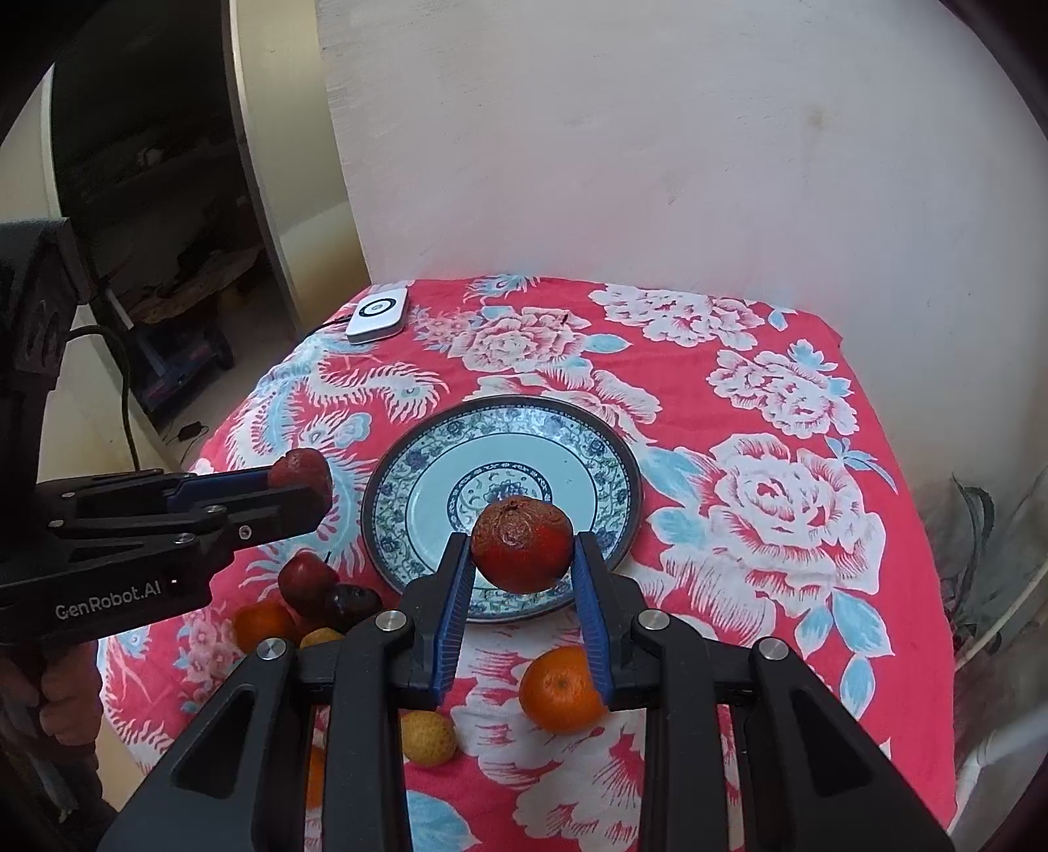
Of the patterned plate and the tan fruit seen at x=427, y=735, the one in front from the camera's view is the tan fruit.
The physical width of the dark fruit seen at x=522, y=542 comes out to 2.9 cm.
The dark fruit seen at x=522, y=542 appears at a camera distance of 10.6 cm.
